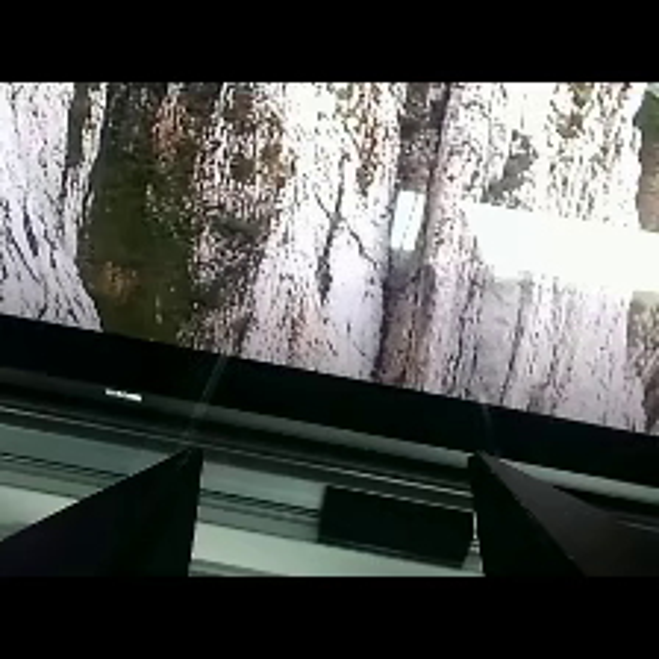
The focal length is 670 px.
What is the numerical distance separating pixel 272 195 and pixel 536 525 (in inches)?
9.55

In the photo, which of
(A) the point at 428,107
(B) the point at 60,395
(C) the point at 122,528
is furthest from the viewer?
(B) the point at 60,395

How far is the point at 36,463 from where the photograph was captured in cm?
46.8

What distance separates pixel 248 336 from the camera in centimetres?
39.1

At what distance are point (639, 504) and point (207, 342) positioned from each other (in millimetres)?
290

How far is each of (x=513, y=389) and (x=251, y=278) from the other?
16.4 cm

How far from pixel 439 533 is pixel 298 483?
102 millimetres

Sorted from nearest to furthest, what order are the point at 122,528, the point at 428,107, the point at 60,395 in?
the point at 122,528 < the point at 428,107 < the point at 60,395

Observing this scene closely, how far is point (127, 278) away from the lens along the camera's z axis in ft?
1.241

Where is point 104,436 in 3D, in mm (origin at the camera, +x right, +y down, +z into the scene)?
(-122, 47, 450)

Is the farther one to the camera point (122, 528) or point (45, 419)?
point (45, 419)

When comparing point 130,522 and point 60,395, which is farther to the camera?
point 60,395

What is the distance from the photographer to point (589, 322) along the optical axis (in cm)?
36.1

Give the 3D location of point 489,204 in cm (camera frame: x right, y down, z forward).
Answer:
(9.9, -7.9, 33.2)

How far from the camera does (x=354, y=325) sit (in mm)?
378

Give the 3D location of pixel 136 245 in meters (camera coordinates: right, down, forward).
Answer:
(-0.082, -0.065, 0.366)

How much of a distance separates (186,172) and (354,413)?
0.567 feet

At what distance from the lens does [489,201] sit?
33.1cm

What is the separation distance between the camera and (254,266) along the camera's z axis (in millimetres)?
365

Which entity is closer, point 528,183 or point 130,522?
point 130,522

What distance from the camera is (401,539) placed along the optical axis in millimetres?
463

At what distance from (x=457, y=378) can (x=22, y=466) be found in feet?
0.987

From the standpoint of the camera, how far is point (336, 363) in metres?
0.395
